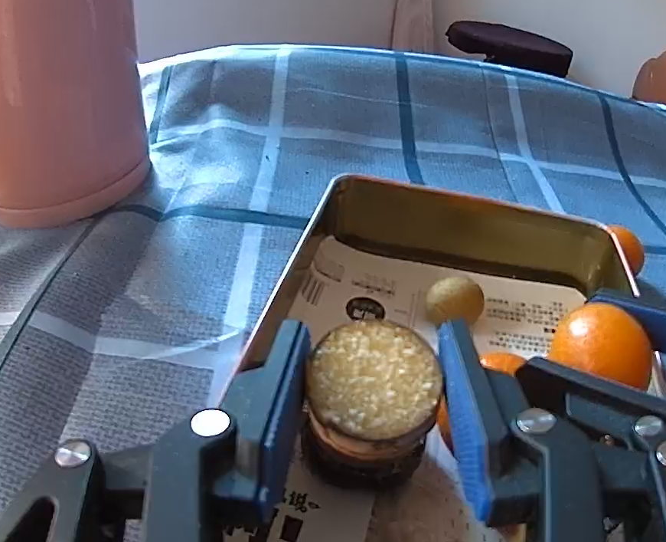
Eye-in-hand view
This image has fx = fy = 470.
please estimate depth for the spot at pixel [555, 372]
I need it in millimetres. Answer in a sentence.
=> The camera sees the spot at pixel [555, 372] at a depth of 124 millimetres.
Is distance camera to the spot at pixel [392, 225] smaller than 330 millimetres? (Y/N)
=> Y
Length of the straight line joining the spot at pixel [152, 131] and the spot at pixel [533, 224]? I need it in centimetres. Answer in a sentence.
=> The distance of the spot at pixel [152, 131] from the spot at pixel [533, 224] is about 29.8 centimetres.
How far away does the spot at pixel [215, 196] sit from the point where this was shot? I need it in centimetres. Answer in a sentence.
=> The estimated depth of the spot at pixel [215, 196] from the camera is 29.1 centimetres.
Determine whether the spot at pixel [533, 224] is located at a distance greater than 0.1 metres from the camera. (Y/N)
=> Y
